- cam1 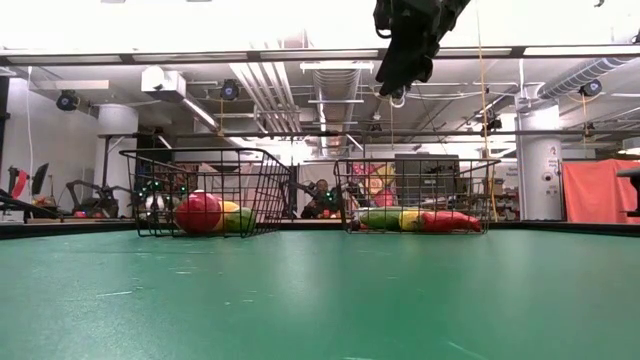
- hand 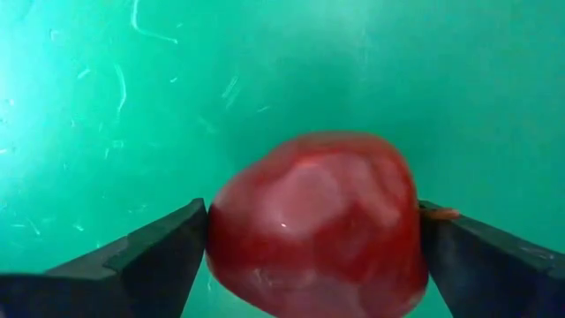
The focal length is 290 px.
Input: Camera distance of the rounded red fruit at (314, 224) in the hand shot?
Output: It's roughly 83 mm from the lens.
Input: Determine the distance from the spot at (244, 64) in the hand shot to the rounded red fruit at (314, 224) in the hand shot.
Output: About 69 mm.
